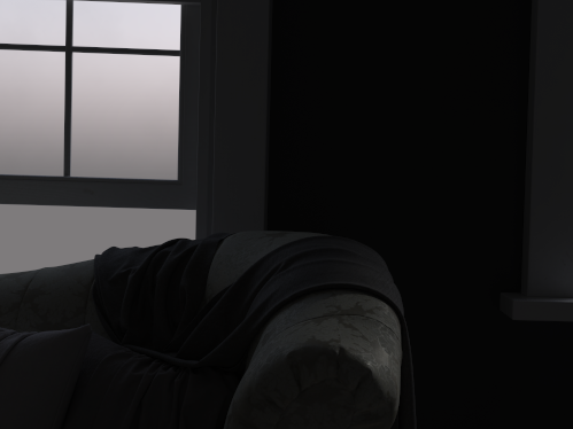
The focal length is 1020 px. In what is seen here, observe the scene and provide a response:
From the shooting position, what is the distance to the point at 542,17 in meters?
3.51

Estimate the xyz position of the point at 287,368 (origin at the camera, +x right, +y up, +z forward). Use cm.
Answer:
(0, -31, 203)

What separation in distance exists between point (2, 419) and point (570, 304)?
1822 millimetres

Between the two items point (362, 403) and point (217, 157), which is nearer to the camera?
point (362, 403)

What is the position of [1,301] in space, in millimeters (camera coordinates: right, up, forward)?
(-839, -260, 3135)

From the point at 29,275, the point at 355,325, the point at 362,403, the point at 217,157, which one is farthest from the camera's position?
the point at 217,157

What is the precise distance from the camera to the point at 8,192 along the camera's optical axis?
3.72 meters

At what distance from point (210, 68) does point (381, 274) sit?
1399 millimetres

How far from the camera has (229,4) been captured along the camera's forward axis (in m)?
3.58

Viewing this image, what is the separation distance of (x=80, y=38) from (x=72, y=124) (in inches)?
12.0

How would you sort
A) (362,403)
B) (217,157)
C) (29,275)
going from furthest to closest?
(217,157) → (29,275) → (362,403)

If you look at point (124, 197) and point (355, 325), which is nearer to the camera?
point (355, 325)

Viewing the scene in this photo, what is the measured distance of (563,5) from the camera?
3499 millimetres

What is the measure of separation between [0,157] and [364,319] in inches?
77.6

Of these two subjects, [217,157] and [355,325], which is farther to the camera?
[217,157]

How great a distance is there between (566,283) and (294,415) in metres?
1.77

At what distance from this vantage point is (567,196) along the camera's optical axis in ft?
11.5

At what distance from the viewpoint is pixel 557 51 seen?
11.5ft

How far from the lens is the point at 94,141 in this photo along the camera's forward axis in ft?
12.2

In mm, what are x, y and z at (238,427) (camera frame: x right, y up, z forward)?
(-97, -432, 2072)

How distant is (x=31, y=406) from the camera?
267 cm

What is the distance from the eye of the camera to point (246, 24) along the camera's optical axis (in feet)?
11.7

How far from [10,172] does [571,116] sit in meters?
1.99
